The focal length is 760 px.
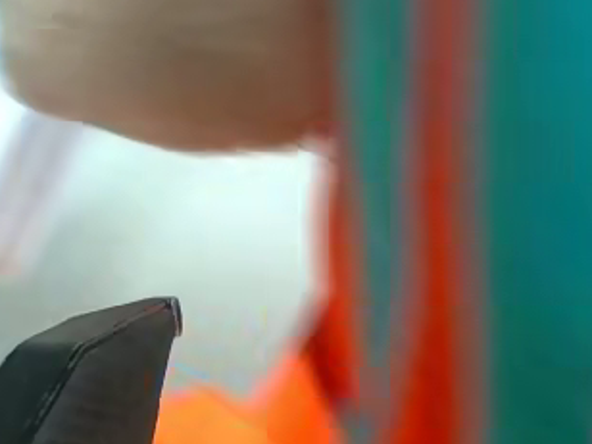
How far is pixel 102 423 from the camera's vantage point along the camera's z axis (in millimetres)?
78

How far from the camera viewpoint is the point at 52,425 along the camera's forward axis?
0.068m

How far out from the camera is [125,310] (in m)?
0.098

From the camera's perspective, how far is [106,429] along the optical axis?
3.11 inches

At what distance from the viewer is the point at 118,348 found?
0.273ft
